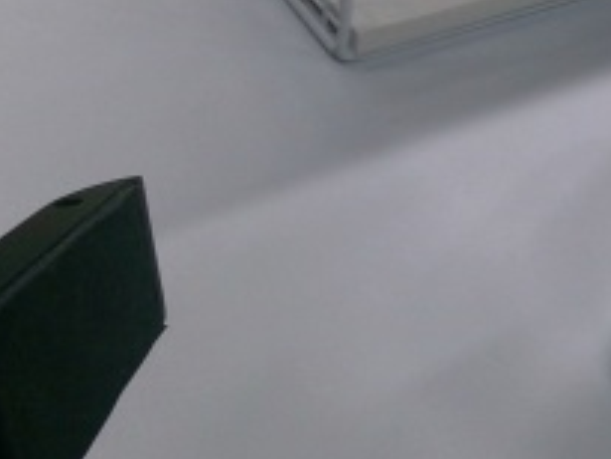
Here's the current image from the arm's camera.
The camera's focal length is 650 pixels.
Next: the point at (248,22) or the point at (269,248), which is closer to the camera?

The point at (269,248) is closer.

depth from camera for the point at (397,67)

Close to 9.3 in.

What's the distance to the point at (359,150) from the camera position?

The point at (359,150) sits about 8.4 in away.

